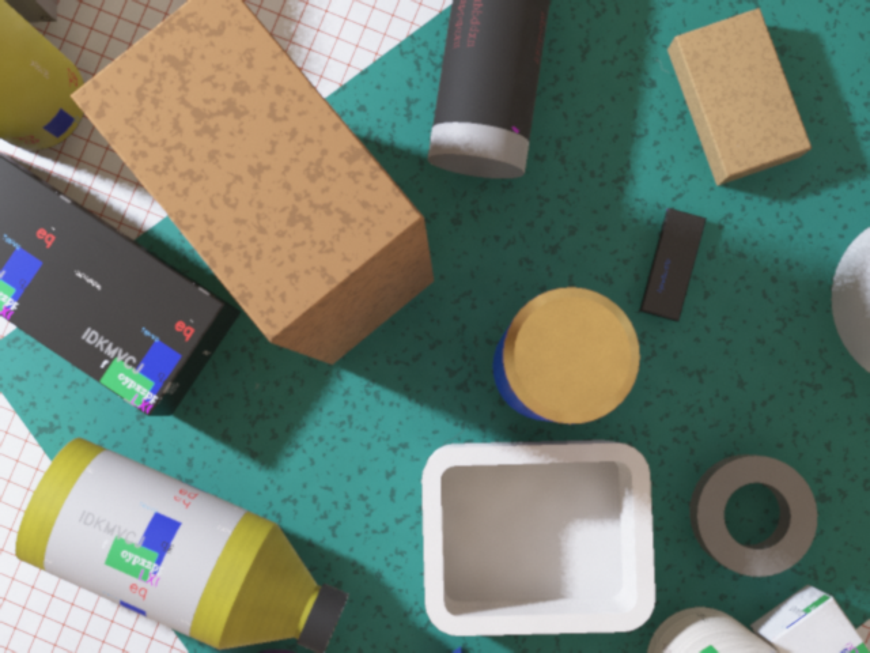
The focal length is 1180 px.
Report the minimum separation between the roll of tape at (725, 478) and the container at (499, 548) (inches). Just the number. 1.1
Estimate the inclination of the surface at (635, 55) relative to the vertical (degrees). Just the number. 90
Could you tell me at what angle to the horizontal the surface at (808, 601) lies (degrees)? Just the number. 90
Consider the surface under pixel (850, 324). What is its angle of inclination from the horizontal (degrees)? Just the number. 90
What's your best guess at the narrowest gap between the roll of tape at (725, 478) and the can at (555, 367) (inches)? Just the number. 2.7
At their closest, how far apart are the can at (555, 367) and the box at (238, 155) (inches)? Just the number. 1.7
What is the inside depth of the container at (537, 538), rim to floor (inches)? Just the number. 1.7
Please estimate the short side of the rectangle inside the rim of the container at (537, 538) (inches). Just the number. 2.7
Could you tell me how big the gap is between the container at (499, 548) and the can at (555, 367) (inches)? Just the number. 0.4
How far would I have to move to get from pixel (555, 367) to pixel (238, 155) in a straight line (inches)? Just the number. 5.8
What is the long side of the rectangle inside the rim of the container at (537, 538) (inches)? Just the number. 3.4
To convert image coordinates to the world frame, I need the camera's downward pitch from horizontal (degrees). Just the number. 86
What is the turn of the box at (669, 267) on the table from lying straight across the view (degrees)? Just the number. 74
